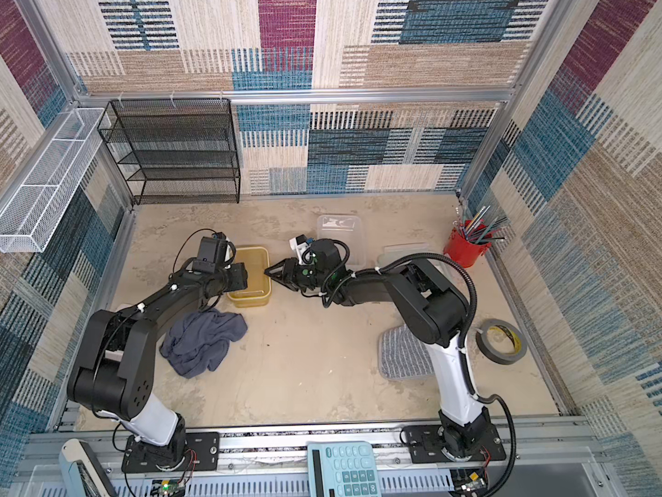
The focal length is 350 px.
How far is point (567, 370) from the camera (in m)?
0.84
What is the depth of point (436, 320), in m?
0.56
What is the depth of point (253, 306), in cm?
98.2
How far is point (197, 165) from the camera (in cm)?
116.4
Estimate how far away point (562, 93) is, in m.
0.82
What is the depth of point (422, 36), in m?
0.86
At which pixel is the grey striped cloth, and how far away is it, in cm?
(402, 356), 87.0 cm
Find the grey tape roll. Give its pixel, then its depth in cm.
(483, 345), 86.9 cm
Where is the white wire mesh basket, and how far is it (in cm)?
(34, 209), 73.9 cm
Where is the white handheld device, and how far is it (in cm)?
(79, 475), 70.0 cm
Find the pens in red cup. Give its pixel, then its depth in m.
(479, 227), 1.001 m
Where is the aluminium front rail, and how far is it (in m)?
(277, 450), 0.766 m
